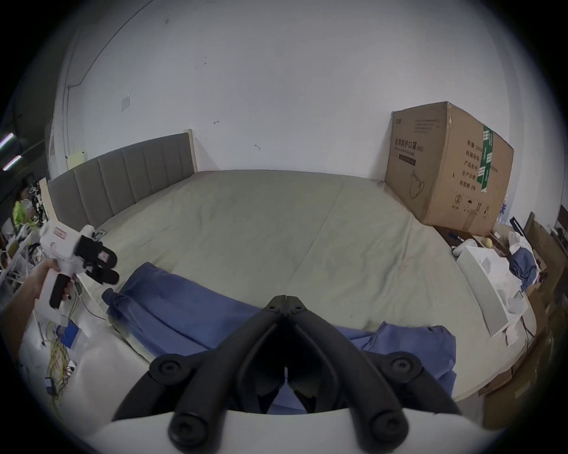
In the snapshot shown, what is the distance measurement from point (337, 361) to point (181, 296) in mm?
329

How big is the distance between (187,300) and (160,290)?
0.073m

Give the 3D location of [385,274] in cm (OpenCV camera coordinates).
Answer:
(23.1, 10.7, 33.0)

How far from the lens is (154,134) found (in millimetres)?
1194

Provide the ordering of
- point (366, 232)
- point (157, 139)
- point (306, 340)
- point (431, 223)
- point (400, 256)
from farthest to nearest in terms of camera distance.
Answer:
point (157, 139), point (431, 223), point (366, 232), point (400, 256), point (306, 340)

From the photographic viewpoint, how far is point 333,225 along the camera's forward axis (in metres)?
0.510

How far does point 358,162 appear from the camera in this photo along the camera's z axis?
40.39 inches

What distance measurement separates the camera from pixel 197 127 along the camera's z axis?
1.117 meters

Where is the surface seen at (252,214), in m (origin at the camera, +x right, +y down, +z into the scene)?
(-0.108, -0.044, 0.575)

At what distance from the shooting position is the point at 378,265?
35.6 centimetres

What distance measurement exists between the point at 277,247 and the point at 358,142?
965 millimetres

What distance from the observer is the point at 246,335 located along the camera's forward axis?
2.57 inches

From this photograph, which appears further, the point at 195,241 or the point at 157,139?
the point at 157,139

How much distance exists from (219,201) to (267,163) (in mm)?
635

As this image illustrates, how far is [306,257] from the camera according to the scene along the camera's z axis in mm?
388

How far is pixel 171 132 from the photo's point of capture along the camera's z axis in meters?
1.166

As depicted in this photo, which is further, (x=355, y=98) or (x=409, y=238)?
(x=355, y=98)

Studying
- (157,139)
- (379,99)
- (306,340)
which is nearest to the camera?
(306,340)

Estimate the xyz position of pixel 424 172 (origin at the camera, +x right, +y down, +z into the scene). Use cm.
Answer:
(58.8, -22.9, 51.7)

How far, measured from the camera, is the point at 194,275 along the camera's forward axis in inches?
13.09

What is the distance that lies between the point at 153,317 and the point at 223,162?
4.126ft

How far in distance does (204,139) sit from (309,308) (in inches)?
55.97

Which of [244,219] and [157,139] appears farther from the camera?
[157,139]
